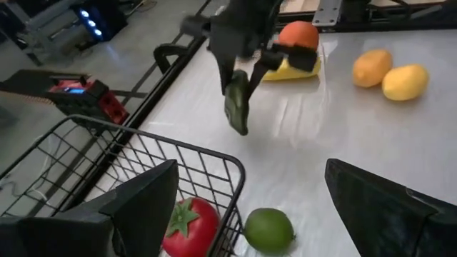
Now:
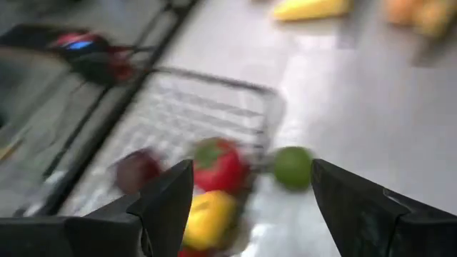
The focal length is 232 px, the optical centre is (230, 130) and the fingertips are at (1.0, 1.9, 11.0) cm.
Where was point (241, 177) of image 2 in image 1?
[216, 242]
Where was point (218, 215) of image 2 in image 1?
out of view
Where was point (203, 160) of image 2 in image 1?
[177, 224]
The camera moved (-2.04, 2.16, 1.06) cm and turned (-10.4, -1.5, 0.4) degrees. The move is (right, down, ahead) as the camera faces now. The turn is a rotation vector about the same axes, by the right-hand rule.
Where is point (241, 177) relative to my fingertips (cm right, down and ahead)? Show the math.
Same point in image 1: (216, 242)
Lens distortion: small
With the camera's turn undone = (216, 242) rotated by (10.4, 1.5, -0.4) degrees = (223, 194)
Parallax in x = 223 - 241 = -18 px
Pixels from centre = 223 - 230 = -7 px
Depth = (focal length * move right - pixels from centre * move ahead) / parallax = (232 * (-2.04) - (-7) * 1.06) / (-18) = (-473.28 - (-7.42)) / (-18) = -465.86 / (-18) = 25.9 cm
Right of the camera = (x - centre x) * depth / focal length = (241 - 230) * 25.9 / 232 = 1.2 cm
Down from the camera = (y - centre y) * depth / focal length = (177 - 130) * 25.9 / 232 = 5.2 cm
Offset = (right, down, depth) - fingertips = (1.2, 5.2, 25.9) - (1.0, 1.9, 11.0) = (0.2, 3.3, 14.9) cm
Would the fingertips close on that exact spot? no
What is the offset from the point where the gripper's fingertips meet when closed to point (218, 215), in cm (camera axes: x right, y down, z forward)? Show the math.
Same point in image 1: out of view, so can't triangulate
Depth ≈ 20.8 cm
Right of the camera = (x - centre x) * depth / focal length = (218 - 230) * 20.8 / 232 = -1.1 cm
Down from the camera = (y - centre y) * depth / focal length = (215 - 130) * 20.8 / 232 = 7.6 cm
Offset = (right, down, depth) - fingertips = (-1.1, 7.6, 20.8) - (1.0, 1.9, 11.0) = (-2.1, 5.7, 9.8) cm
Would the fingertips close on that exact spot? no
